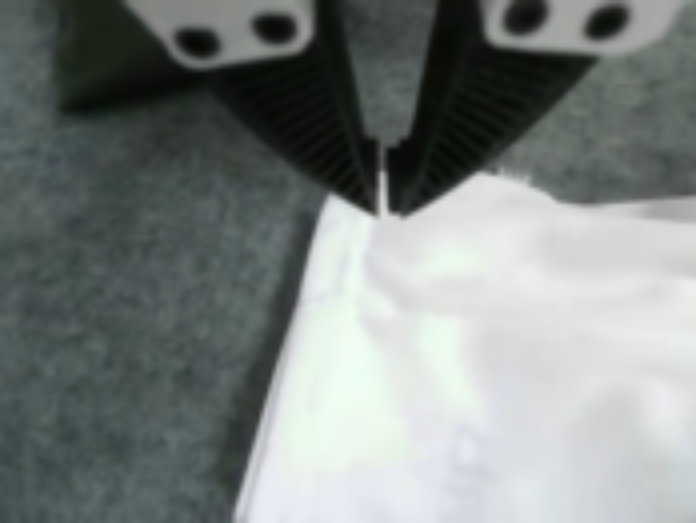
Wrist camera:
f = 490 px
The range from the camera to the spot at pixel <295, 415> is 18.1 cm.
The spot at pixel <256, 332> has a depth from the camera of 19.2 cm.
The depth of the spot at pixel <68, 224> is 20.8 cm.
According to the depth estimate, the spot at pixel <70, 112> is 22.8 cm from the camera.
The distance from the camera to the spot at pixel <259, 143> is 22.2 cm.
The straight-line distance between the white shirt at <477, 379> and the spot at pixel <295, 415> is 6.8 cm.
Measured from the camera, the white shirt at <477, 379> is 18.4 cm away.
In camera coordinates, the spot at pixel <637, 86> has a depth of 22.7 cm.
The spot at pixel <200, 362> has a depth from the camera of 18.7 cm.
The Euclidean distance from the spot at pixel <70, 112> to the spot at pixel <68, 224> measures 5.8 cm.
